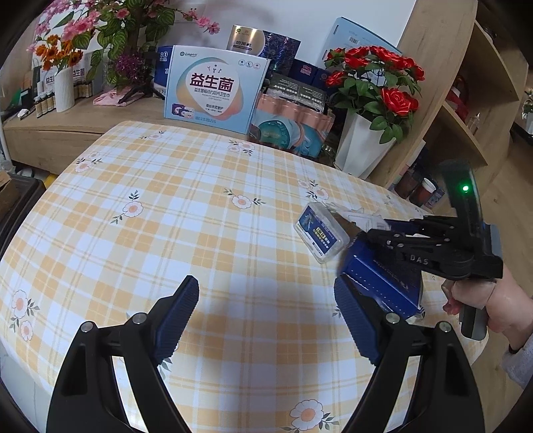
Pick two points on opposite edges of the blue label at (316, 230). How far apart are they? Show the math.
True size ≈ 6.4 cm
Endpoints: (302, 213), (331, 247)
Size in the image = √((331 − 302)² + (247 − 213)²) = 45 px
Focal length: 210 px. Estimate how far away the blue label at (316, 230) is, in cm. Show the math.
Distance = focal length × true size / size in the image = 210 × 6.4 / 45 = 29.9 cm
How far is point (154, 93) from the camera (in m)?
0.61
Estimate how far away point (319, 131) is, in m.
0.46
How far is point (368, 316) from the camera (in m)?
0.07
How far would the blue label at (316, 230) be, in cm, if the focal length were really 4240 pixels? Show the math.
Distance = focal length × true size / size in the image = 4240 × 6.4 / 45 = 603.0 cm
